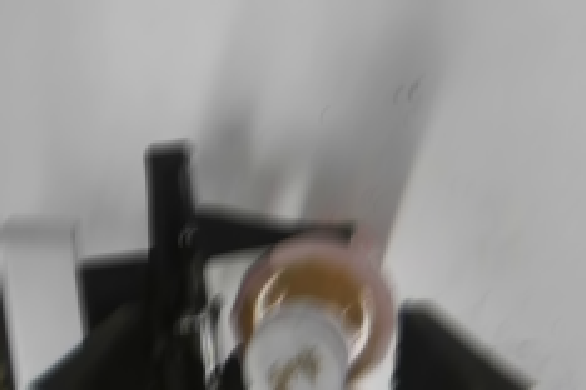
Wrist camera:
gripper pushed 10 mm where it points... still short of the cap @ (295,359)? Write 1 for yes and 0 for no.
1
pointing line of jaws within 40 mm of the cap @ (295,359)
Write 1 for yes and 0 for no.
1
